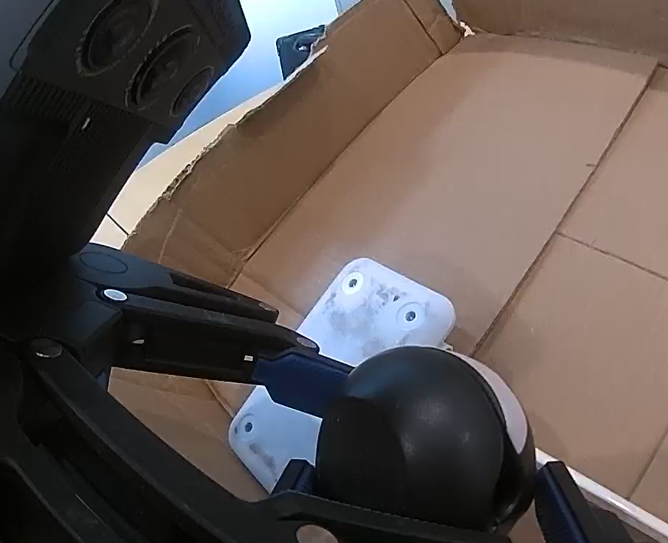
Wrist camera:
* **the spot at (658, 103) distance from lens (cm):** 19
* **farther from lens, the spot at (184, 43) or the spot at (627, 356):** spot at (627, 356)
* **range to the spot at (595, 73) (cm):** 22
* **the spot at (73, 205)–the spot at (658, 103) distance (cm):** 26
* **d(the spot at (627, 356), the spot at (595, 73)) (cm):** 19
* **the spot at (73, 205) depth (from camera) (cm):** 9
